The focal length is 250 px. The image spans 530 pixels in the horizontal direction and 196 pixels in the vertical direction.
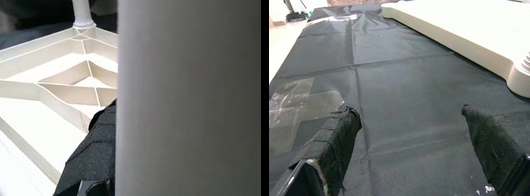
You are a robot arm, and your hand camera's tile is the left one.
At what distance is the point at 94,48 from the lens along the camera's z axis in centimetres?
40.4

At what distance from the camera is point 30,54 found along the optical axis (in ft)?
1.200

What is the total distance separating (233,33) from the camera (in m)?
0.039

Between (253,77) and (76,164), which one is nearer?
(253,77)

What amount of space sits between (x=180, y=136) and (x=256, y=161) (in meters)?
0.016

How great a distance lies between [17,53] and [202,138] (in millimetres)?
374

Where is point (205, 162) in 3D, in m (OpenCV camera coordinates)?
(0.015, 0.013, 0.051)

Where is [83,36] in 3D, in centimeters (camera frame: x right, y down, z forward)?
(-7.7, -10.2, 41.4)

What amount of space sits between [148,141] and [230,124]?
17mm

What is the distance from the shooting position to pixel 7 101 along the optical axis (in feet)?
0.993

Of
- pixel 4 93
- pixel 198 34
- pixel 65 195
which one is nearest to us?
pixel 198 34

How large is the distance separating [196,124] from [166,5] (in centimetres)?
2.3

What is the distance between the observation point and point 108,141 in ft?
0.233

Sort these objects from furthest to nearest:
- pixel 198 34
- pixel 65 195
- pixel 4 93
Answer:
1. pixel 4 93
2. pixel 65 195
3. pixel 198 34

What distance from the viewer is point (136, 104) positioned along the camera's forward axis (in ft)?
0.167

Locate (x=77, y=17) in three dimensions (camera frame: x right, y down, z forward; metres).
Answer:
(-0.090, -0.138, 0.428)

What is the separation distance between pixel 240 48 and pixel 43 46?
39.9 cm

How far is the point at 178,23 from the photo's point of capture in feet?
0.133

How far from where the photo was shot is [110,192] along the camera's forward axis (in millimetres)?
63

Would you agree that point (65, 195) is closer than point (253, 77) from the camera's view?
No

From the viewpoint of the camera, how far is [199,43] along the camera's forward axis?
0.041 m
